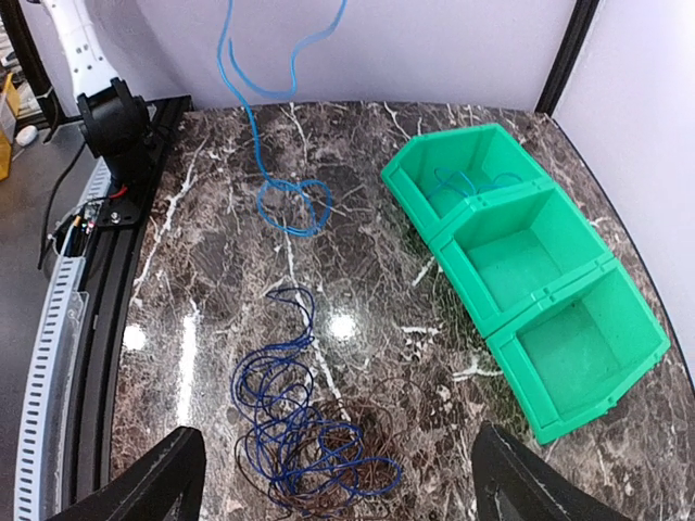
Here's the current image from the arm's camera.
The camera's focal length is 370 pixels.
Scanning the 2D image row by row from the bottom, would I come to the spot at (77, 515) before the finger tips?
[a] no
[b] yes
b
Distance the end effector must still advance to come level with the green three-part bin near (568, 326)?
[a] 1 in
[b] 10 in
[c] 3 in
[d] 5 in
b
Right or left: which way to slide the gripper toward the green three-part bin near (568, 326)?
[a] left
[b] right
b
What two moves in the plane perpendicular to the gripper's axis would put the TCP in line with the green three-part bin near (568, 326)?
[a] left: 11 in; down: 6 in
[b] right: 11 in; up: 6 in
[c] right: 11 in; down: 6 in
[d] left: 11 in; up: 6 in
c
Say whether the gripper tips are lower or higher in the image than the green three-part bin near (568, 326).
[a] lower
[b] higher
a
